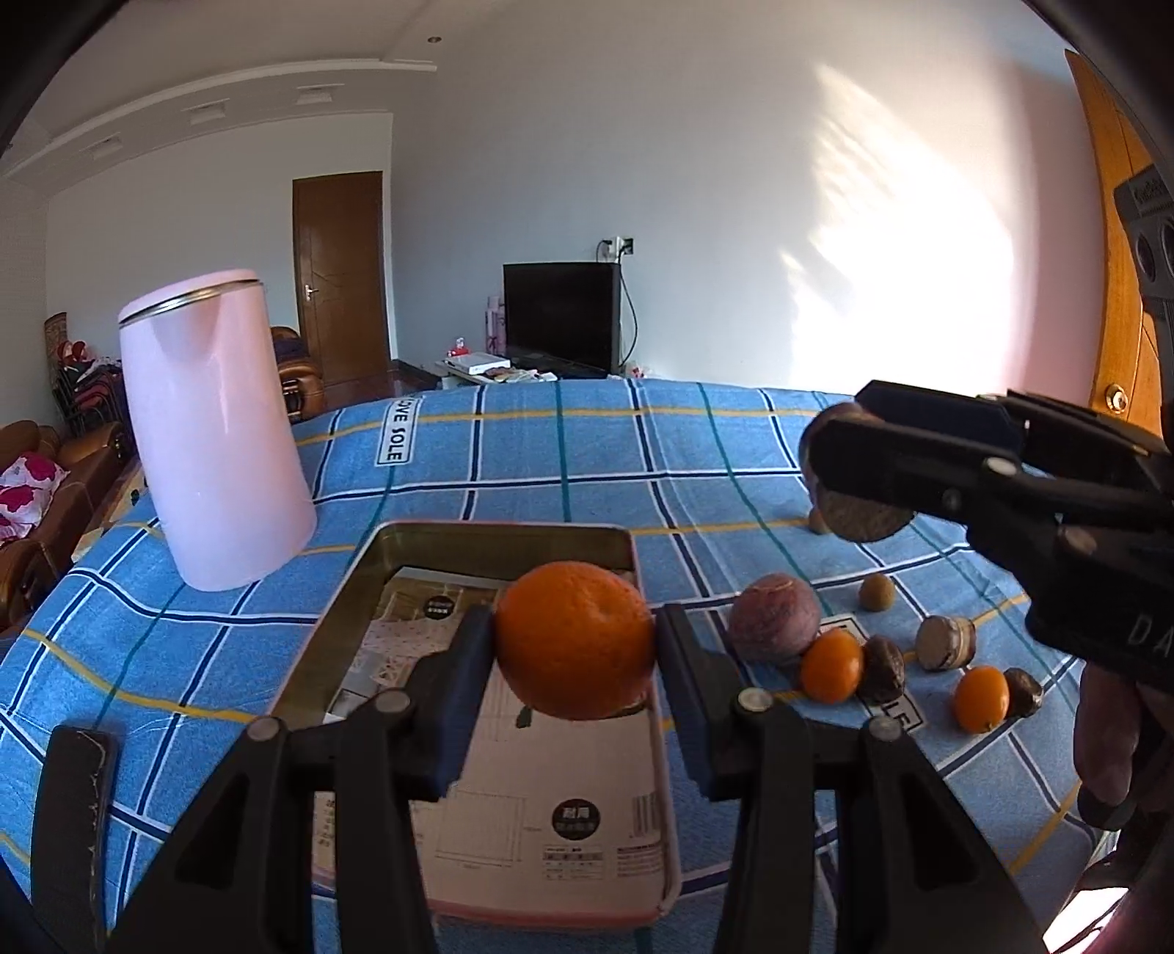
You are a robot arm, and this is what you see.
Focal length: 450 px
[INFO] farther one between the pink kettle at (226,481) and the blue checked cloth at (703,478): The blue checked cloth
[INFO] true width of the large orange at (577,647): 41 millimetres
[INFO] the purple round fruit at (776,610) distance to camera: 194 millimetres
